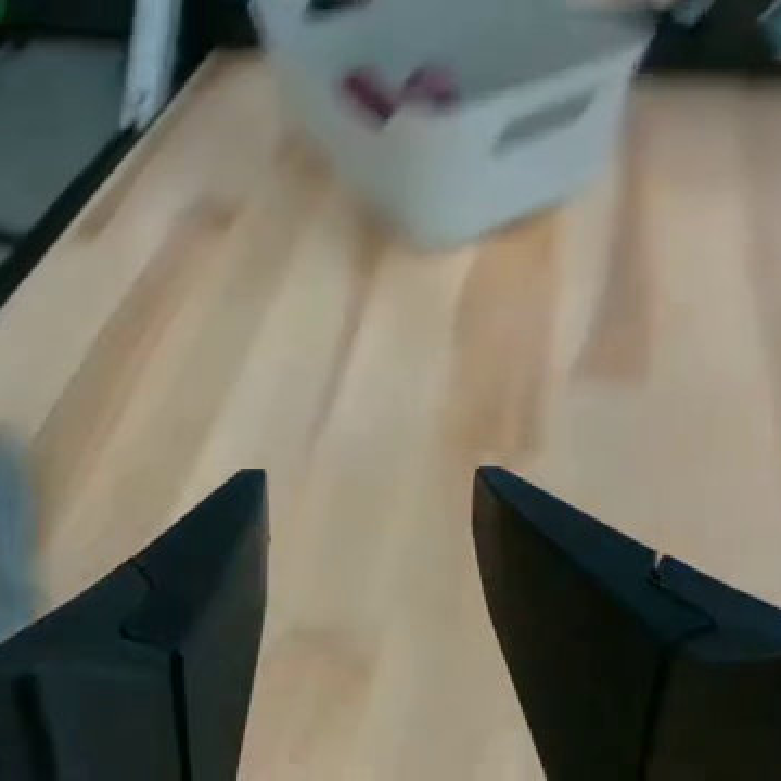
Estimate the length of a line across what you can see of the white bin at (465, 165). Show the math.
Physical size ≈ 17.1 cm
Opposite edges: (302, 124), (619, 124)
Size in pixels = 619 - 302 = 317 px
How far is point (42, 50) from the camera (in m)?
0.57
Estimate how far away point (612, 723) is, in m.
0.07
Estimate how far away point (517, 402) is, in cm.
30.0
